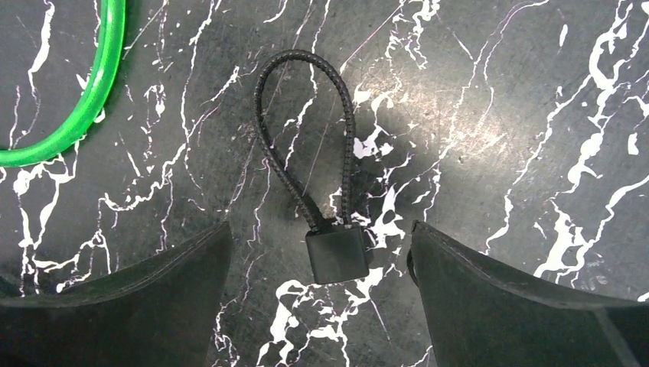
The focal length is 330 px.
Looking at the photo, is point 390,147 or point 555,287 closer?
point 555,287

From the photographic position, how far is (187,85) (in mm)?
210

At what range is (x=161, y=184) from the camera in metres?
0.226

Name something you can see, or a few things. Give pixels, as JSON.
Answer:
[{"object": "black cable lock", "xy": [337, 254]}]

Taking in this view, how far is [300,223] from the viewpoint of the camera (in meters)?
0.215

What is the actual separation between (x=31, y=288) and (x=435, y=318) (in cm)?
31.2

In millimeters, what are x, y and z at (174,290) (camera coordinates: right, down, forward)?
(-42, 29, 92)

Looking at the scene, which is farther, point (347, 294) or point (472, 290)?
point (347, 294)

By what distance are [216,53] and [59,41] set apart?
0.371 feet

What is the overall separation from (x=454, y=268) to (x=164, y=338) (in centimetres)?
8.4

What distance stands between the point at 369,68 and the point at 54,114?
0.719 feet

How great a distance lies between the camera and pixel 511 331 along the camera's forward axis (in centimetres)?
7.0

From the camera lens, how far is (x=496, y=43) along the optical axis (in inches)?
6.96

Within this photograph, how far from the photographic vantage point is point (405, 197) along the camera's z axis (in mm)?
200

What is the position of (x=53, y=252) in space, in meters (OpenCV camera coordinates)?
(-0.209, 0.051, 0.253)

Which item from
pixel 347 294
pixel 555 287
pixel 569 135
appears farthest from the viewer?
pixel 347 294

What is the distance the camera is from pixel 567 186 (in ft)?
0.603

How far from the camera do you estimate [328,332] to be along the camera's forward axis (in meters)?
0.226
